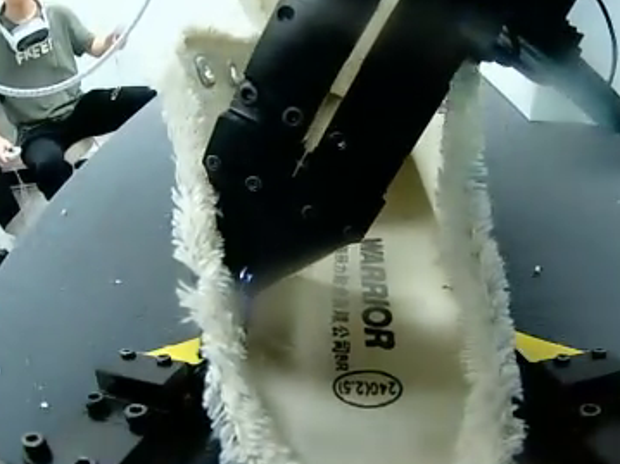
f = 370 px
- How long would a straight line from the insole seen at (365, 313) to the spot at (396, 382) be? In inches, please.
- 1 in
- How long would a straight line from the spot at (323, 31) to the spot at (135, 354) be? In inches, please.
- 4 in
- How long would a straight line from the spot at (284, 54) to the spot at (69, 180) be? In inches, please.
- 10 in
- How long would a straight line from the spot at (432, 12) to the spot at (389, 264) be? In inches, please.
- 4 in
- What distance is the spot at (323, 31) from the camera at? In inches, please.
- 3 in
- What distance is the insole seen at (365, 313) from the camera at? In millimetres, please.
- 120 mm
